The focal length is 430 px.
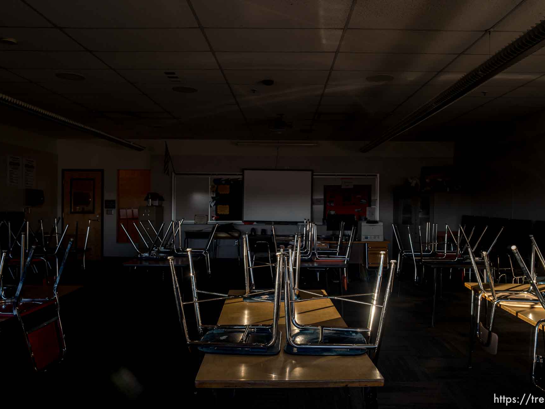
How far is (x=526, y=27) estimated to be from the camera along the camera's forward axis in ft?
11.1

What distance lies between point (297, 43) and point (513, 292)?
102 inches

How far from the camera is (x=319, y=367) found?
4.68 feet

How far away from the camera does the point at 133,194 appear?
981 cm

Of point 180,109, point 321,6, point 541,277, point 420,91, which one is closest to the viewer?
point 321,6

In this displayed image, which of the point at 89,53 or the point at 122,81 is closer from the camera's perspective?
the point at 89,53

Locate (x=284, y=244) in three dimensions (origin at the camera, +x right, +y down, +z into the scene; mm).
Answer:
(179, 617, 6642)

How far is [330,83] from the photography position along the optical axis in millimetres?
5042

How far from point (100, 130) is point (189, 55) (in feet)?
15.0

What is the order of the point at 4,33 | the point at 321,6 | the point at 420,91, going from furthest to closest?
the point at 420,91, the point at 4,33, the point at 321,6

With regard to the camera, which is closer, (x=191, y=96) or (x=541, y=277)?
(x=541, y=277)

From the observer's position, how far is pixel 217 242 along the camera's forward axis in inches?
369

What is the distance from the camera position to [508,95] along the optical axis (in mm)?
5416

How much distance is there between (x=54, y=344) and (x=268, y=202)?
7.02m

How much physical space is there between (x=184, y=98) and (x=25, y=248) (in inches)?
134

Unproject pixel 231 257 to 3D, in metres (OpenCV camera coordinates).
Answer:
(-0.91, 1.17, 9.66)

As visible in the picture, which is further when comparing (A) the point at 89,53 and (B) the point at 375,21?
(A) the point at 89,53

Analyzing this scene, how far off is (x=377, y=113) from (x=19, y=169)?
6.74m

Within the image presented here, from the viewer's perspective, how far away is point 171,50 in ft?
13.3

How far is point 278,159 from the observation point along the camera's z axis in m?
9.70

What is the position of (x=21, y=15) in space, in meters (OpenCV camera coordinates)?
(-1.87, -1.42, 3.31)

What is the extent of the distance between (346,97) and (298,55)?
1760mm

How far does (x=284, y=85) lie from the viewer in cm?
512
